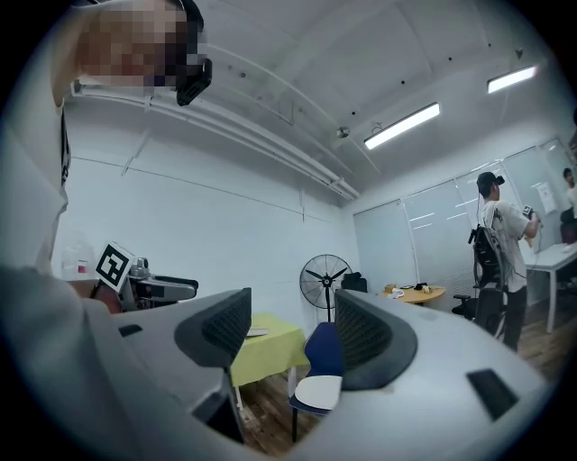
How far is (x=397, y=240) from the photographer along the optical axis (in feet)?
7.449

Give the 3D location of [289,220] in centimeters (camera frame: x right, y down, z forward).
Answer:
(-0.8, -11.6, 217.5)

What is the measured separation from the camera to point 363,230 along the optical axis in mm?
2868

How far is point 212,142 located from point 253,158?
2.230 ft

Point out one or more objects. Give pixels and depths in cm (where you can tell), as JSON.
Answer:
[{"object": "cushion", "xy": [317, 391]}, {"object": "chair", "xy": [322, 349], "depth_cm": 79.6}]

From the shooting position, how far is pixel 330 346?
2.602 ft

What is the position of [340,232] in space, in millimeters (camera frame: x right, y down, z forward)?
(1179, 128, 3101)

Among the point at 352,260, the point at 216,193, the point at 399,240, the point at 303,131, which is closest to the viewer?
the point at 216,193

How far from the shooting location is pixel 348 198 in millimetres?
3105

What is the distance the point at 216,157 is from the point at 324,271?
225.6 centimetres

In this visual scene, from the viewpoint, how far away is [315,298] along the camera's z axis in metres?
1.879

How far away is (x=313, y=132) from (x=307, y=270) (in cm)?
274.3

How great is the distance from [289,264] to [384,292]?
1.696m

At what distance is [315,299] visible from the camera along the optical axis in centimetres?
187.6

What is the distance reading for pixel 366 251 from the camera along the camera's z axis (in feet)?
8.998

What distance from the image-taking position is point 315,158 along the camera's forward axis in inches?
112.53

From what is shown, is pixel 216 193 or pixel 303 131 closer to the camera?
pixel 216 193

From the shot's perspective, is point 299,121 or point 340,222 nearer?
point 299,121
